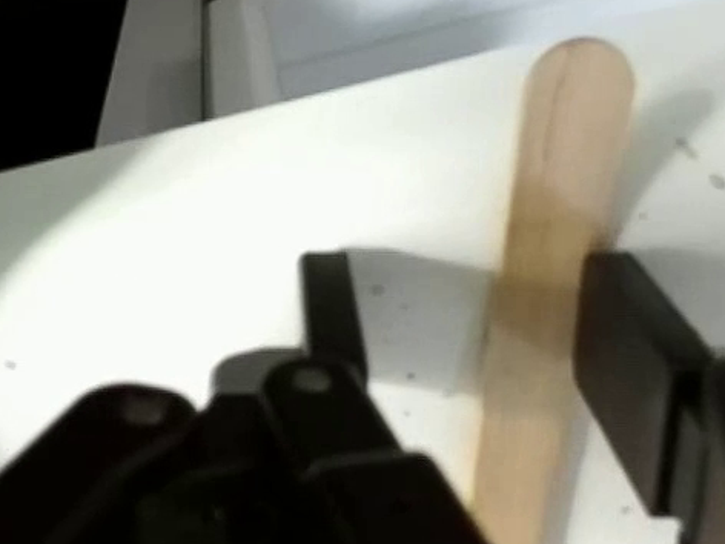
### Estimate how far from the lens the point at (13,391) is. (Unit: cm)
Roughly 17.5 cm

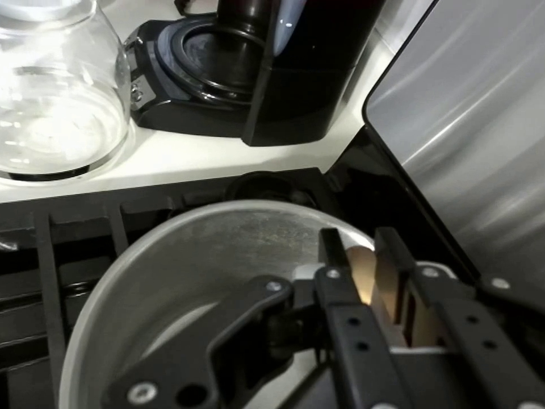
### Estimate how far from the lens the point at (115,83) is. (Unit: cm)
Roughly 37.1 cm

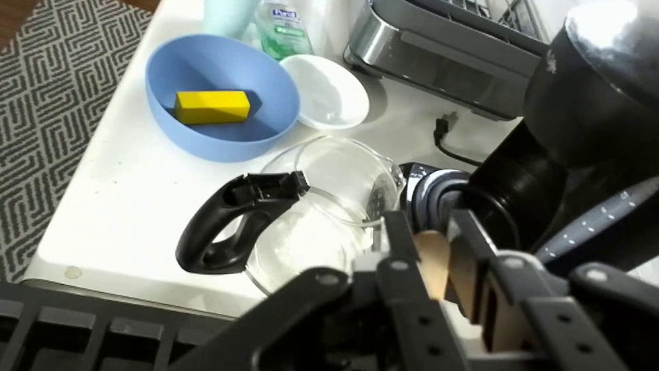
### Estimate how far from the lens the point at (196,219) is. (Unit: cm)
Roughly 39.6 cm

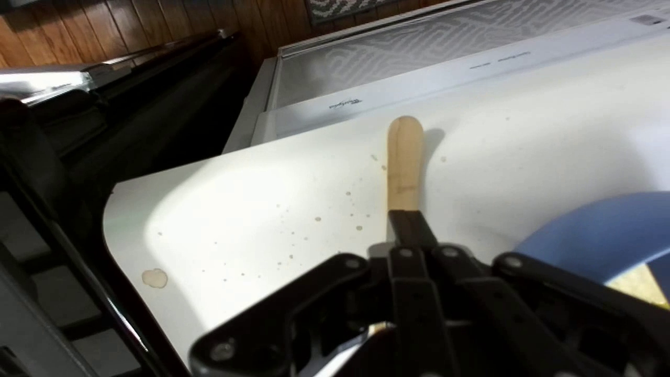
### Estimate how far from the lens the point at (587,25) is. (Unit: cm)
Roughly 34.8 cm

